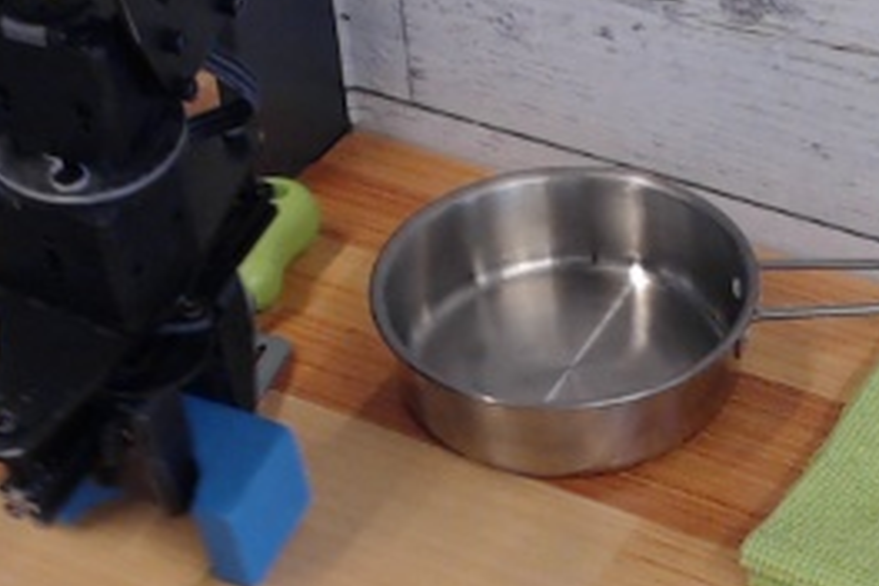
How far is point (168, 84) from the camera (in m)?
0.39
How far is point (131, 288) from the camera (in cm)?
41.8
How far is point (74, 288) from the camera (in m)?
0.42
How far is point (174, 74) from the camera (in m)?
0.38
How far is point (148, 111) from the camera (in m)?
0.40
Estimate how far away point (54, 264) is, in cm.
41.7
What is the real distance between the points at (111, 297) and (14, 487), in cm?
4.5
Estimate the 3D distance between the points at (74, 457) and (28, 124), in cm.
7.7
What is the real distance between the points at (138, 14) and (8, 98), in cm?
3.9
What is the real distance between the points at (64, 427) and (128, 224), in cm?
5.2
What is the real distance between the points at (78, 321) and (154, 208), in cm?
3.1
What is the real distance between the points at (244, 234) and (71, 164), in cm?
8.6
